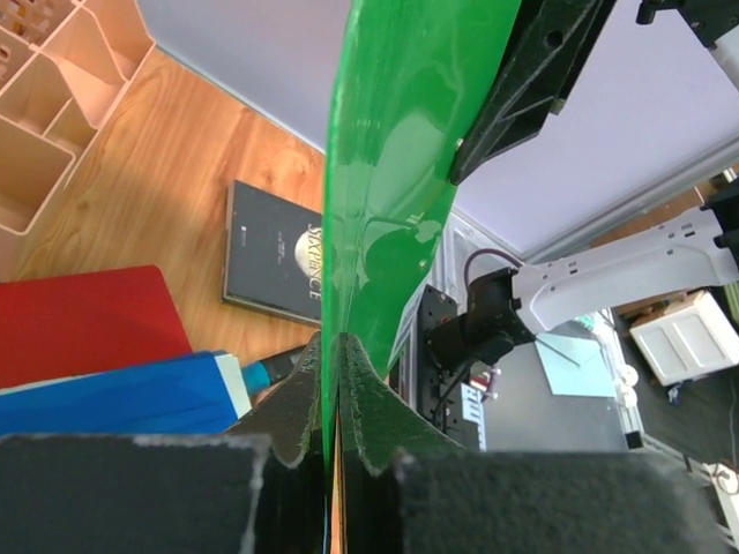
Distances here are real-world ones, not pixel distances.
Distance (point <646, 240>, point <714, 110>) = 36.1 centimeters
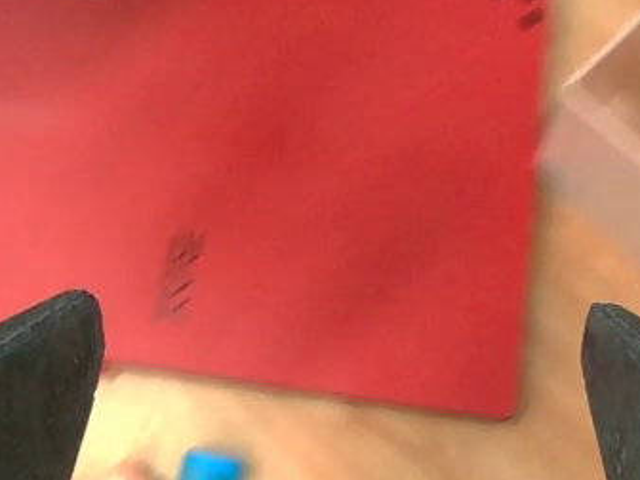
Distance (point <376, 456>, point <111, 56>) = 22.4 centimeters
